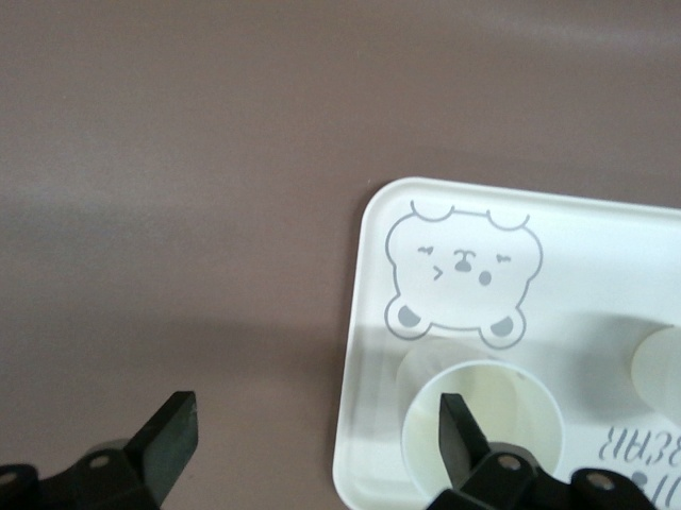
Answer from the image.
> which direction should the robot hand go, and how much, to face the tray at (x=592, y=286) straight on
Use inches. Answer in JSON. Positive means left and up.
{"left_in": -6.8, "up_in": 1.4}
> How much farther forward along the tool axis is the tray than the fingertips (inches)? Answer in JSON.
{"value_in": 4.3}
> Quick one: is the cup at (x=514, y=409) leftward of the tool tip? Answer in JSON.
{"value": false}
